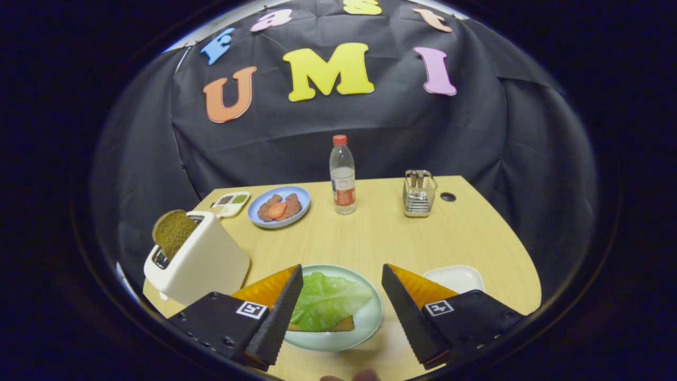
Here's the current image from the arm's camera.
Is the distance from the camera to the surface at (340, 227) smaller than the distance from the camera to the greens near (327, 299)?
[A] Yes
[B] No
[B]
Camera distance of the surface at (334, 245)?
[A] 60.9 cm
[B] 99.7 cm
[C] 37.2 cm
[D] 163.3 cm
[C]
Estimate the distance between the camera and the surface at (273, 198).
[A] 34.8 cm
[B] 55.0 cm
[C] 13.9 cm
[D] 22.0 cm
[B]
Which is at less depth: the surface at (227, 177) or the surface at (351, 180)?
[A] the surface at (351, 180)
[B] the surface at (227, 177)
[A]
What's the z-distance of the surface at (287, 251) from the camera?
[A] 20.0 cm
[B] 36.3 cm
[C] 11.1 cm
[B]
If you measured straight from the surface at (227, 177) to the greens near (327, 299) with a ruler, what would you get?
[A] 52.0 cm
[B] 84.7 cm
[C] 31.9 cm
[B]
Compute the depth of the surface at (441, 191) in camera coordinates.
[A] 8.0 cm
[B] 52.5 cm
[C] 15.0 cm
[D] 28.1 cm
[B]
